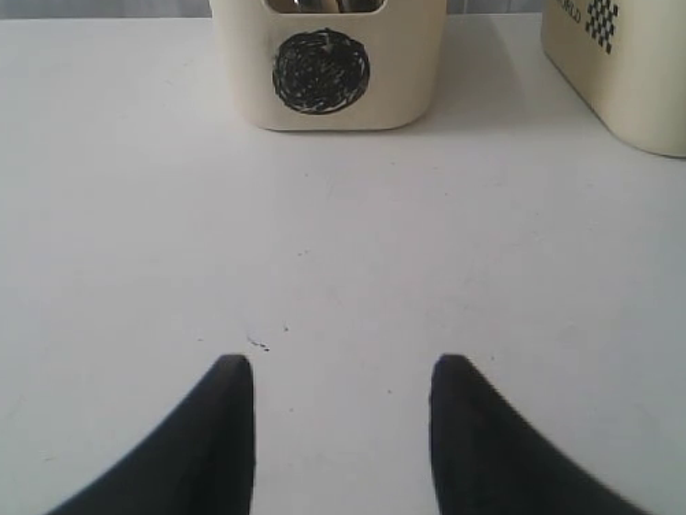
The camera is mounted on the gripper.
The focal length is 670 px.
<question>Who's farther from the camera here, point (x=683, y=321) or point (x=114, y=188)?</question>
<answer>Point (x=114, y=188) lies farther out.</answer>
<question>Under 50cm from the camera, point (x=3, y=7)? Write 1 for yes and 0 for no.</question>
<answer>0</answer>
<question>Is the camera more than 30cm away from point (x=264, y=118)? Write 1 for yes and 0 for no.</question>
<answer>1</answer>
<question>What's the camera's distance to point (x=280, y=93)?</question>
<answer>Roughly 46.8cm.</answer>
<question>How far is point (x=177, y=395) to point (x=3, y=7)?</question>
<answer>Roughly 62.7cm.</answer>
